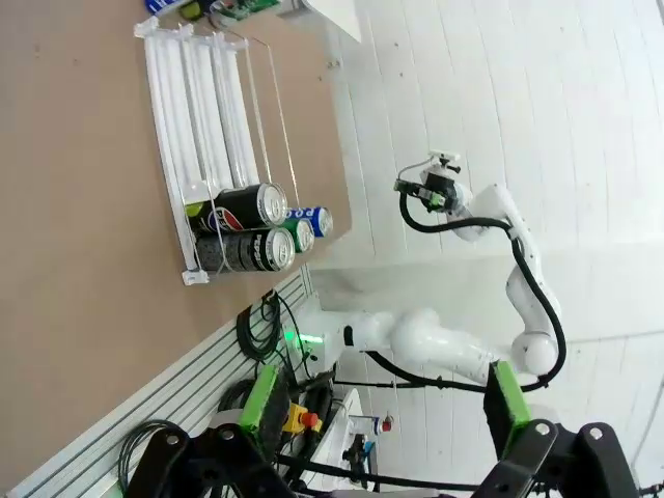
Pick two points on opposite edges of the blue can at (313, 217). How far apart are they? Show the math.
True size ~ 6.3 cm
Edge pixels: (299, 208), (331, 229)
Size in the image = sqrt((331 - 299)**2 + (229 - 208)**2) = 38 px
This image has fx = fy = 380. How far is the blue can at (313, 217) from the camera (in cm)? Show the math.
Depth = focal length * true size / size in the image = 380 * 6.3 / 38 = 63.0 cm
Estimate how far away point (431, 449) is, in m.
2.295
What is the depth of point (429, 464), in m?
2.340
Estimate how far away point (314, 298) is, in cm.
117.7
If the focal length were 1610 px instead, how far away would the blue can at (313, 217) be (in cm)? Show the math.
Depth = focal length * true size / size in the image = 1610 * 6.3 / 38 = 266.9 cm
